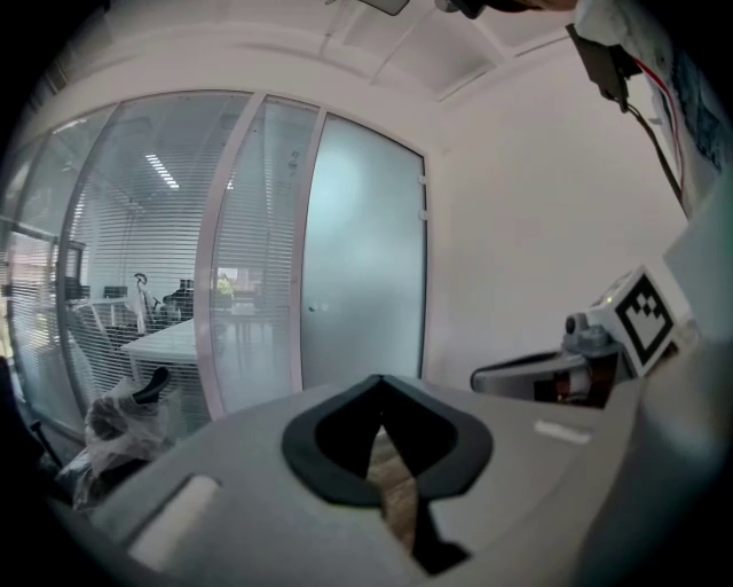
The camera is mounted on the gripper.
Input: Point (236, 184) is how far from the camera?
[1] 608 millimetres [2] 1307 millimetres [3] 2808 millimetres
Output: 1
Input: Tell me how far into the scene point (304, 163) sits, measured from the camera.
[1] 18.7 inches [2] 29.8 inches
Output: 2
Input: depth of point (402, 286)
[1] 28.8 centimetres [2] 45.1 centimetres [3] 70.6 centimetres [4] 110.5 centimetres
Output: 4
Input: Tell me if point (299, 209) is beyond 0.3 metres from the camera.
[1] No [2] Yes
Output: 2
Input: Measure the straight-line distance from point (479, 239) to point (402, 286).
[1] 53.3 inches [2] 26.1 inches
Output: 2
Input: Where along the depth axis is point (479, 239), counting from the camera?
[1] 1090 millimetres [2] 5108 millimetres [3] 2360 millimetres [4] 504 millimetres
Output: 1
